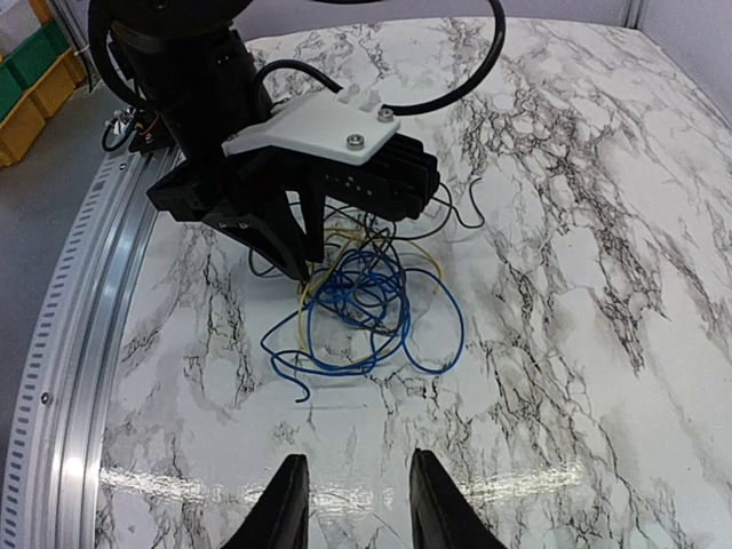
The surface at (129, 422) has a depth from the camera of 24.1 centimeters.
The distance from the camera to the surface at (279, 353) comes out to 25.8 centimeters.
The surface at (676, 394) has a depth from the camera of 20.0 centimeters.
Seen from the camera, the surface at (540, 80) lies at a depth of 39.4 centimeters.
